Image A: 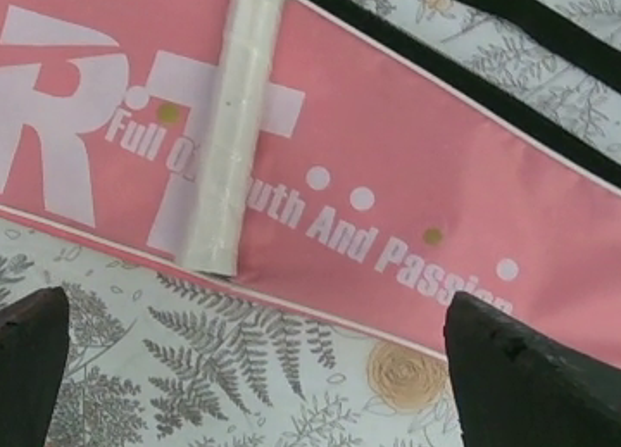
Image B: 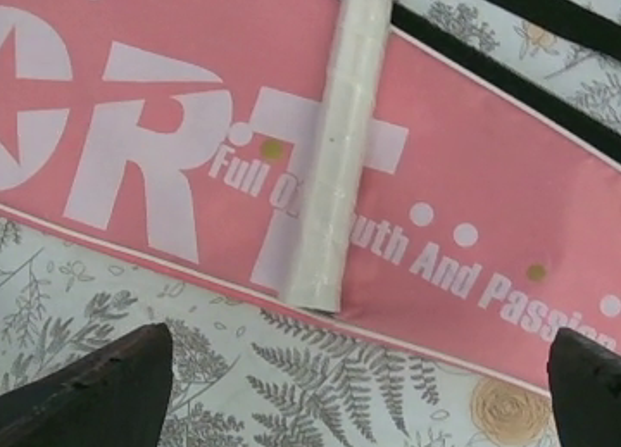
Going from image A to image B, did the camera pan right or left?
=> left
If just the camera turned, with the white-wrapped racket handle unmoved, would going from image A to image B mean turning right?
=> no
